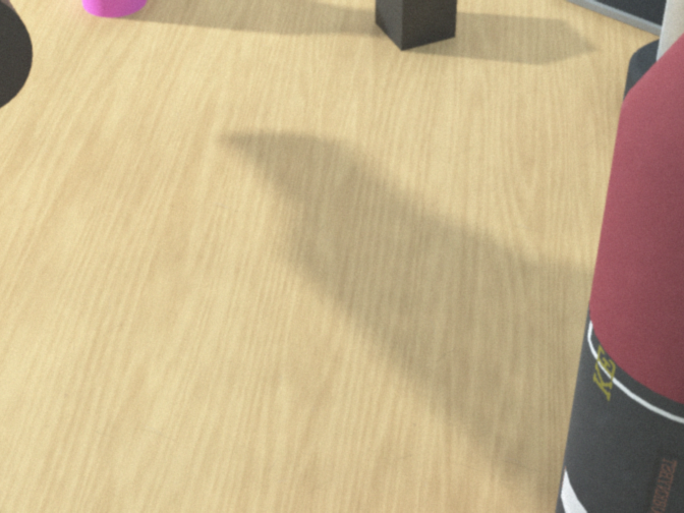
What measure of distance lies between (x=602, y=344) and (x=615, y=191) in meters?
0.058

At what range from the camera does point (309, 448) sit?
1.953 feet

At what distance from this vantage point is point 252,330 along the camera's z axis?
65.5 centimetres

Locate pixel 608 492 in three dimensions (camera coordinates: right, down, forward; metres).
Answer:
(0.094, 0.084, 0.455)

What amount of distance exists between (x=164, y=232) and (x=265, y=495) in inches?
7.68

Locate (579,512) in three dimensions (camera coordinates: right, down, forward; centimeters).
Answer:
(8.9, 9.6, 47.9)

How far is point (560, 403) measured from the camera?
61.5 cm

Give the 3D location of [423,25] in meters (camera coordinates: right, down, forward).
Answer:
(0.054, -0.153, 0.848)

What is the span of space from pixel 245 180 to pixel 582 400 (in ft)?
1.118

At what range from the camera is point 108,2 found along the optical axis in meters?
0.882

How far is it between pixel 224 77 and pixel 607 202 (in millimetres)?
463

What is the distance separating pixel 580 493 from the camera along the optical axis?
473 millimetres

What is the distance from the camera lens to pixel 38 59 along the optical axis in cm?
85.0

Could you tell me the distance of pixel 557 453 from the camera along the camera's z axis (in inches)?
23.30

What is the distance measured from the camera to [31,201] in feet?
2.416

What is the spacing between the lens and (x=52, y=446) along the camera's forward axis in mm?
597
